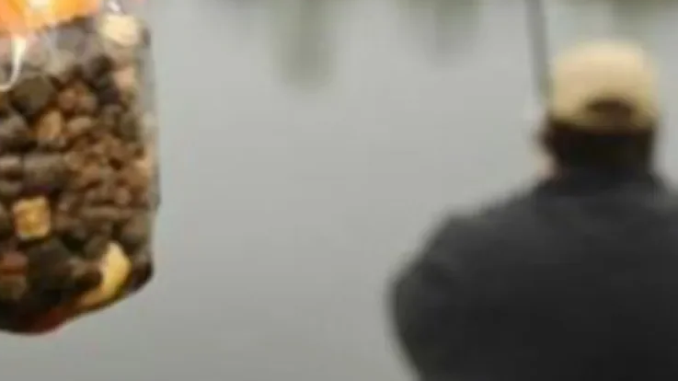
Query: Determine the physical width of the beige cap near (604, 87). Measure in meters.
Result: Approx. 0.18 m
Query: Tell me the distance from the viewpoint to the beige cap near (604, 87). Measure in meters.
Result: Approx. 4.62 m
